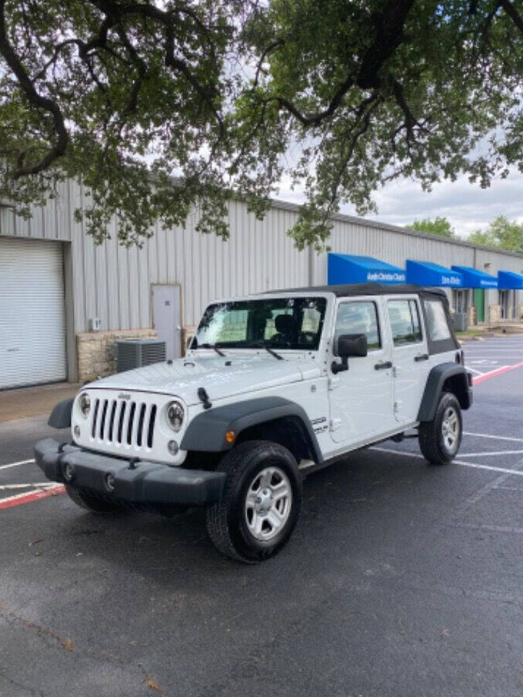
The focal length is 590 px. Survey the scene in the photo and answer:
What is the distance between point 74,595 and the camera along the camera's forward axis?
11.8 feet

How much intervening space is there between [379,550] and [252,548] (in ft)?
3.17

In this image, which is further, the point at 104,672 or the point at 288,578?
the point at 288,578

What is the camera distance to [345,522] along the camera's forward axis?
474cm

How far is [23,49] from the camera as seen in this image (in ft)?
29.9

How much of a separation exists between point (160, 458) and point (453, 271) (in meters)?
28.3

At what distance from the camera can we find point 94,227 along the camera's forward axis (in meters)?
10.9

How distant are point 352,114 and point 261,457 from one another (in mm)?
9767

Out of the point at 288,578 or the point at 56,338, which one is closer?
the point at 288,578

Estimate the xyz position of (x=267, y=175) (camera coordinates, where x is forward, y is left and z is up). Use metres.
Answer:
(11.53, -0.11, 3.41)

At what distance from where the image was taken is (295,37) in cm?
857

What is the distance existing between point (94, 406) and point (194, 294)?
11.7m

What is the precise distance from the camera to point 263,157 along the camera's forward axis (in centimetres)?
1126

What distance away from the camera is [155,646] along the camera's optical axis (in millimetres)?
3045

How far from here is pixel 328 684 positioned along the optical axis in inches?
107

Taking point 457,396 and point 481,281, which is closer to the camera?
point 457,396

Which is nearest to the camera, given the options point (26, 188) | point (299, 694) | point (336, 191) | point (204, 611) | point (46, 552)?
point (299, 694)

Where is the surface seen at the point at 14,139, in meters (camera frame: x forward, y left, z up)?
(10.19, 4.29, 3.63)

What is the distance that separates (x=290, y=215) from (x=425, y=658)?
55.7 ft

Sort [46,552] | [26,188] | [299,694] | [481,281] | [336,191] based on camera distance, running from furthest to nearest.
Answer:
1. [481,281]
2. [336,191]
3. [26,188]
4. [46,552]
5. [299,694]

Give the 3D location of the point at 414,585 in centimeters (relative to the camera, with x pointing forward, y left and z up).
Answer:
(365, -95, -148)

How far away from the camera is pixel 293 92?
407 inches

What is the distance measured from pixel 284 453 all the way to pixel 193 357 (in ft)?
5.66
